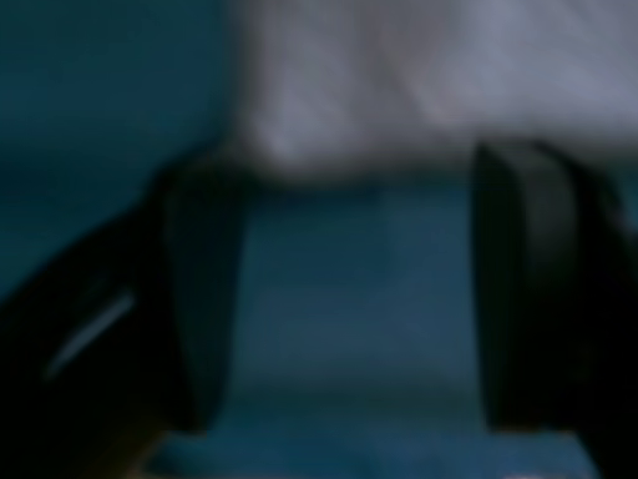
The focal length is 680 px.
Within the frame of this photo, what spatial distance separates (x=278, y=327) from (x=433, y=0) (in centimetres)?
8.5

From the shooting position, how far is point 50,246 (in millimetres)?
162

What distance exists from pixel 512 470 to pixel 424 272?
50 mm

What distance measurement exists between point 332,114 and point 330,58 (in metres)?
0.013

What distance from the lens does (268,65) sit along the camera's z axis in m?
0.161

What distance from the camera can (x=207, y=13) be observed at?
162 millimetres

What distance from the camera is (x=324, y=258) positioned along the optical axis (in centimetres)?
15.8

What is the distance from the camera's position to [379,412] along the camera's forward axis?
0.155 metres

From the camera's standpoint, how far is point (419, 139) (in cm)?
15.7

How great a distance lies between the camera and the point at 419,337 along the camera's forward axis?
6.11 inches

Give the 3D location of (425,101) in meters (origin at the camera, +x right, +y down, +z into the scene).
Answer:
(0.025, -0.032, 0.157)

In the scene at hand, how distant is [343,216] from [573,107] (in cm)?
6.0

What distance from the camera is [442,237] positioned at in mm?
156

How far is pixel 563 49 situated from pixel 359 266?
0.230 ft

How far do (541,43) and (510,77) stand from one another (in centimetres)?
1.1

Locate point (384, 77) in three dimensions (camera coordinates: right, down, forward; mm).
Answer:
(16, -38, 158)

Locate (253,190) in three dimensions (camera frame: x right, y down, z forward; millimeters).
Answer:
(-15, -11, 160)

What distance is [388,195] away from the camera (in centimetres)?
15.7
